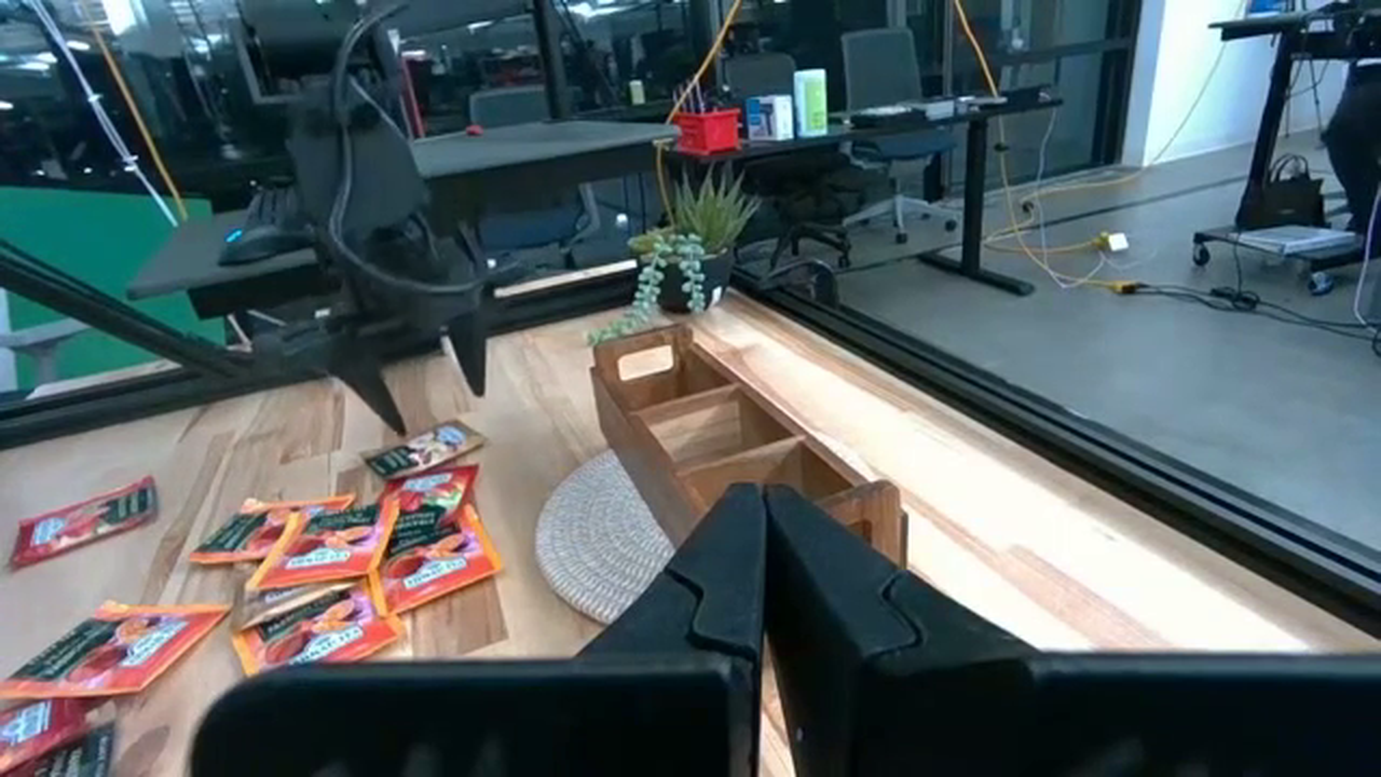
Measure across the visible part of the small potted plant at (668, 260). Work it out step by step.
True size ~ 10.9 cm
Opposite edges: (628, 244), (726, 284)
Size in the image = sqrt((726 - 628)**2 + (284 - 244)**2) = 106 px
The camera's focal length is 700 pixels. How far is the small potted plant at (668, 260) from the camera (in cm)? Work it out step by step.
Distance from the camera = focal length * true size / size in the image = 700 * 10.9 / 106 = 72.0 cm
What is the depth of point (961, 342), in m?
2.690
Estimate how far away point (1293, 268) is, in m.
2.968
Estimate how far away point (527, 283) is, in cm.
83.0
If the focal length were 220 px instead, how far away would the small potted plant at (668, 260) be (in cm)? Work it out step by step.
Distance from the camera = focal length * true size / size in the image = 220 * 10.9 / 106 = 22.6 cm
